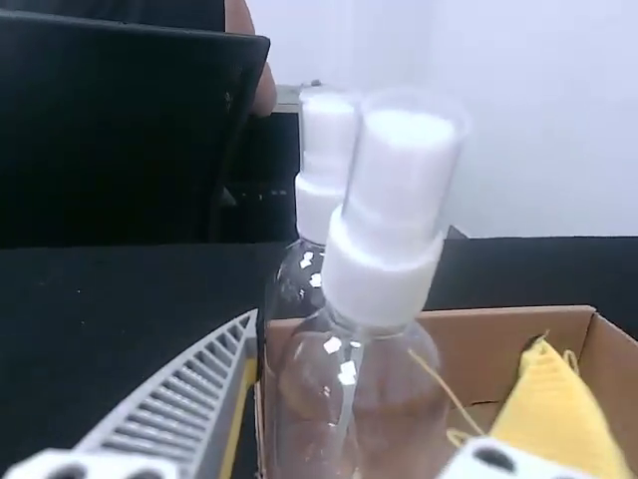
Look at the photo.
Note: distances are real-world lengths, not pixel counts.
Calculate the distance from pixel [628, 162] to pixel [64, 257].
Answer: about 87.7 cm
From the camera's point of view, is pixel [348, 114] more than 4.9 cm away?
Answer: yes
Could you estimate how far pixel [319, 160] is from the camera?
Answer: about 11.7 cm
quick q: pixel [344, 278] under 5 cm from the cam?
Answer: no
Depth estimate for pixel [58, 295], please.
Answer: about 30.0 cm
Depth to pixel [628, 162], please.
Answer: about 78.9 cm
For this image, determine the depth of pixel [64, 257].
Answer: about 34.7 cm
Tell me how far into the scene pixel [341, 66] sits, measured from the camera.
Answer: about 174.2 cm
